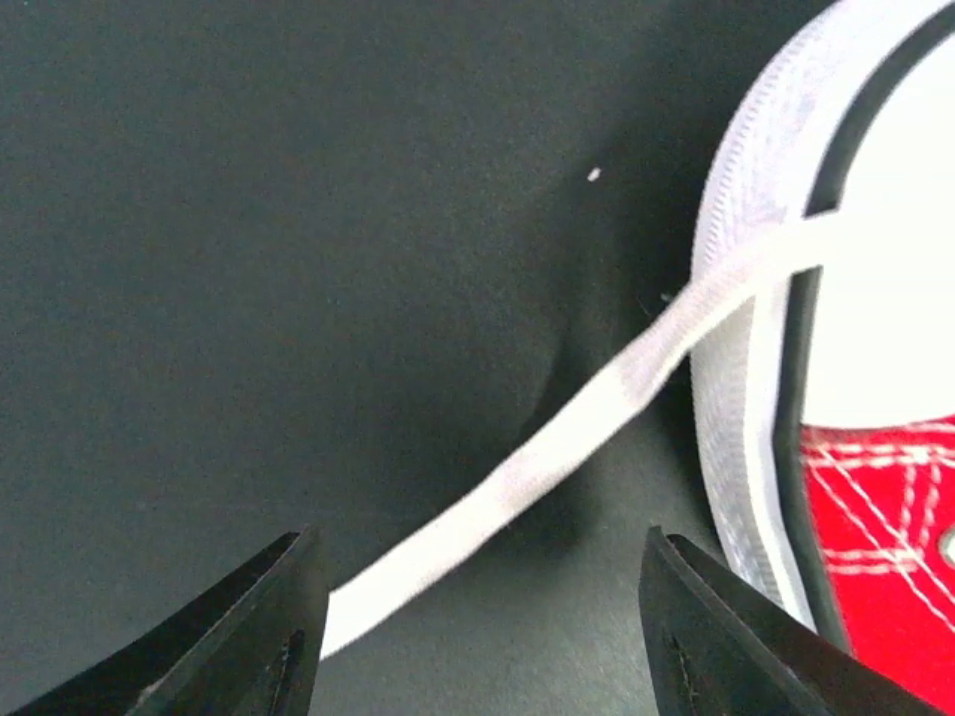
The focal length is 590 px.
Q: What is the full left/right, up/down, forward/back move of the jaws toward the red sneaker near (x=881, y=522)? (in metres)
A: right: 0.054 m / up: 0.018 m / back: 0.010 m
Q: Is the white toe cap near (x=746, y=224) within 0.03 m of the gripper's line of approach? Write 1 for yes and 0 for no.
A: 0
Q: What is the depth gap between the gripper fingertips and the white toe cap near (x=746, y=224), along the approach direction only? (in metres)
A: about 0.007 m
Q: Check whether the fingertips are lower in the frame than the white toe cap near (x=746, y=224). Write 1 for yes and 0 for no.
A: 1
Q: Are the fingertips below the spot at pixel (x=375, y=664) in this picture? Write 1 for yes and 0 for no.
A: 0
